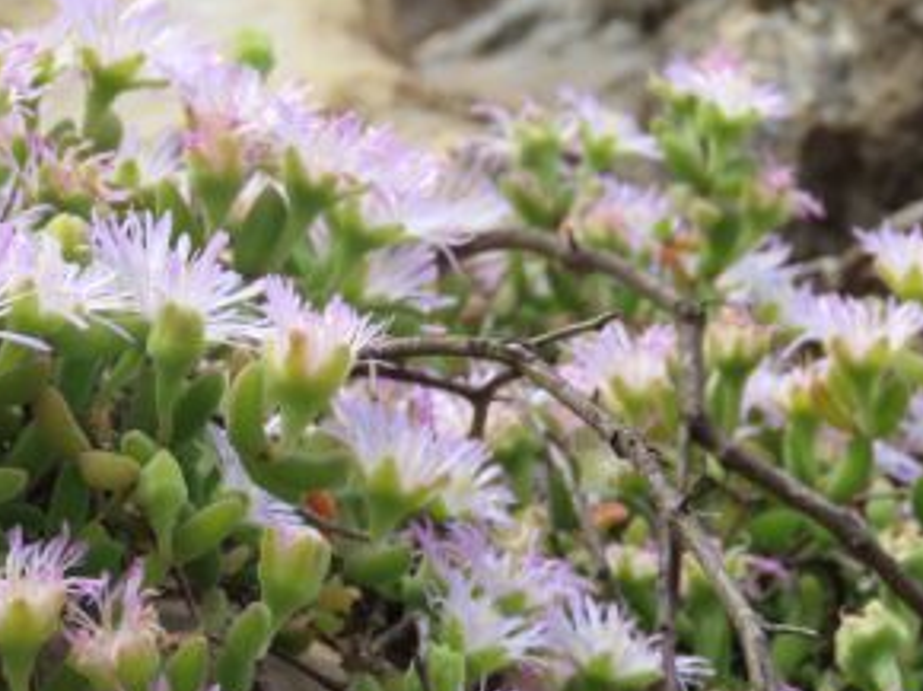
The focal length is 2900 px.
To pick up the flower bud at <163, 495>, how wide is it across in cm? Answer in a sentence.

From the image, the width of the flower bud at <163, 495> is estimated at 0.6 cm.

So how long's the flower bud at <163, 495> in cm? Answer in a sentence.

The longest measurement of the flower bud at <163, 495> is around 1.3 cm.

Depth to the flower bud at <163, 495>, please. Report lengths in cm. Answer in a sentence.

The estimated depth of the flower bud at <163, 495> from the camera is 37.7 cm.

